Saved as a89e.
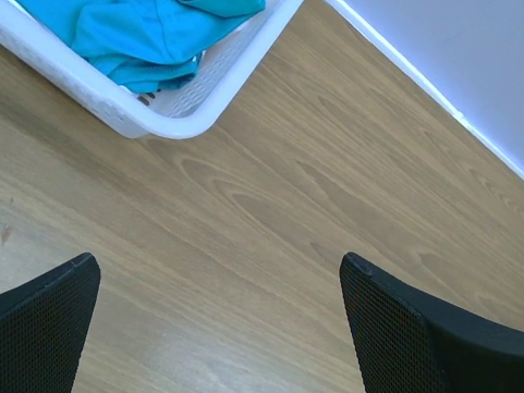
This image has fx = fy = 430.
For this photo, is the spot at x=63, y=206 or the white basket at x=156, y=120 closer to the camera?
The white basket at x=156, y=120
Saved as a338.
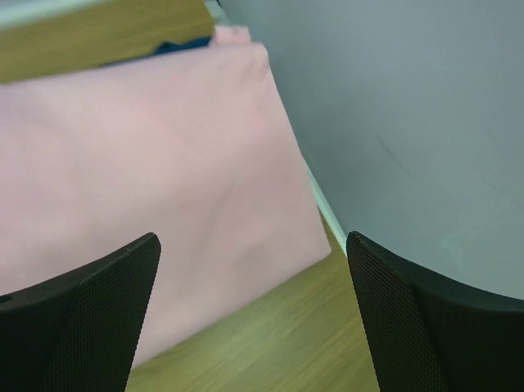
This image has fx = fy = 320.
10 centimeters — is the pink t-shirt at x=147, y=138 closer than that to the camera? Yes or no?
No
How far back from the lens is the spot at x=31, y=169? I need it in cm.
21.9 centimeters
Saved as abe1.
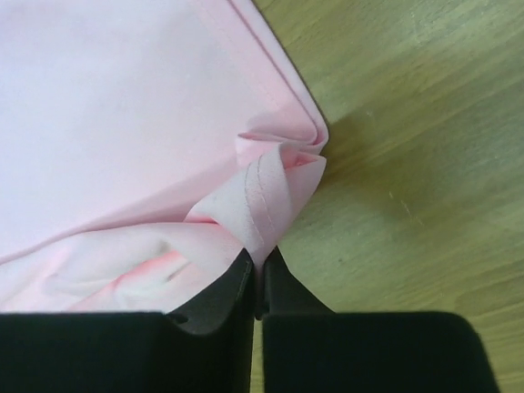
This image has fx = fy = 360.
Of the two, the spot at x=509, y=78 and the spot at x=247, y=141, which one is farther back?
The spot at x=247, y=141
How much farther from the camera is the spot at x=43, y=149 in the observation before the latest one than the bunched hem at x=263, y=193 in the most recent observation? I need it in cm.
7.1 centimeters
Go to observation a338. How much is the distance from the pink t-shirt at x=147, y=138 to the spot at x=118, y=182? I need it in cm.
4.1 centimeters
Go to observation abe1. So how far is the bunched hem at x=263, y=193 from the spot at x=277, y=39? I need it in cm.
7.5 centimeters
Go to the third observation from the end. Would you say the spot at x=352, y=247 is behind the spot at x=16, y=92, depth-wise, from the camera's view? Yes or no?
Yes
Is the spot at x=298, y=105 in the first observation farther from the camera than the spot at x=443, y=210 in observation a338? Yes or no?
Yes
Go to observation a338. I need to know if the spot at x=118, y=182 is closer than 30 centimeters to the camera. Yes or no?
Yes
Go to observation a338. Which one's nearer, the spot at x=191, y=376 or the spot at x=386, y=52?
The spot at x=386, y=52
